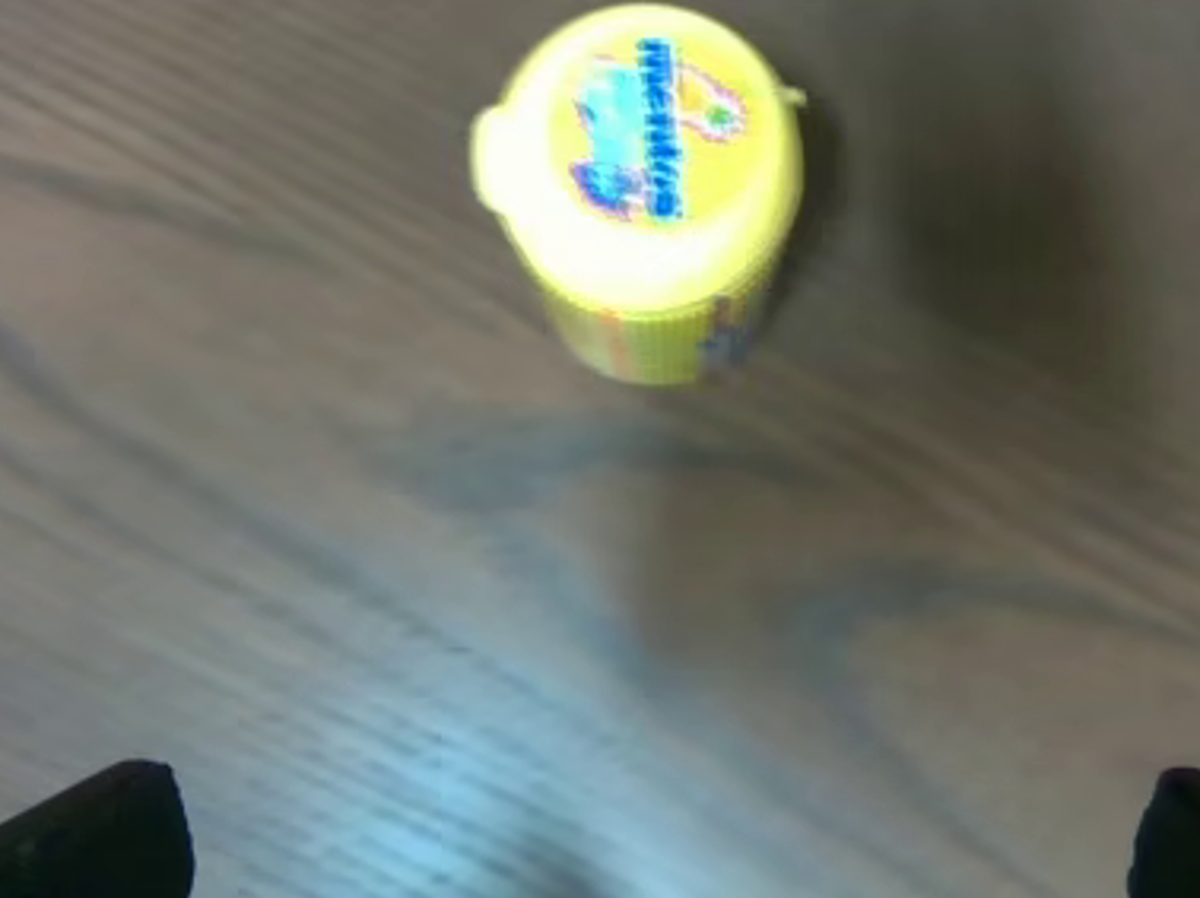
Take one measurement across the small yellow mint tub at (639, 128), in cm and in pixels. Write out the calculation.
Actual span ≈ 5.9 cm
Edges: (474, 130), (781, 241)
Span in the image = √((781 - 474)² + (241 - 130)²) = 326 px
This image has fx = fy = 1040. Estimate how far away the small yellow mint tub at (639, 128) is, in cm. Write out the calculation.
Distance = focal length · actual span / span in the image = 1040 · 5.9 / 326 = 18.8 cm
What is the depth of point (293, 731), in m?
0.258
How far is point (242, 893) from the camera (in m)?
0.253
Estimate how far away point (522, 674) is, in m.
0.259
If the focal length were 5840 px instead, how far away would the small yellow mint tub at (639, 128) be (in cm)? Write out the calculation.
Distance = focal length · actual span / span in the image = 5840 · 5.9 / 326 = 105.7 cm
